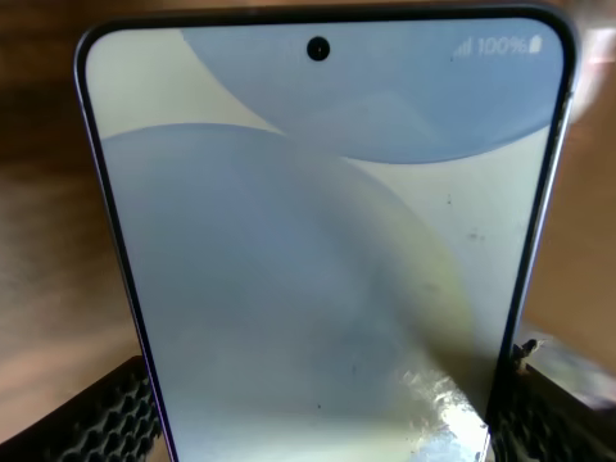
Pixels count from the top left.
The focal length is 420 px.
**What is the up/down distance the TCP must travel in the tool frame to align with the phone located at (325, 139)? In millimeters, please. Use a full sentence.**
The up/down move of the end effector in its own frame that lines it up with the phone is 56 millimeters up.

**The gripper needs to line up with the phone; what side-to-side move does that take? In millimeters, please. Use a full sentence.**
The lateral shift required before the jaws line up with the phone is 4 millimeters to the right.

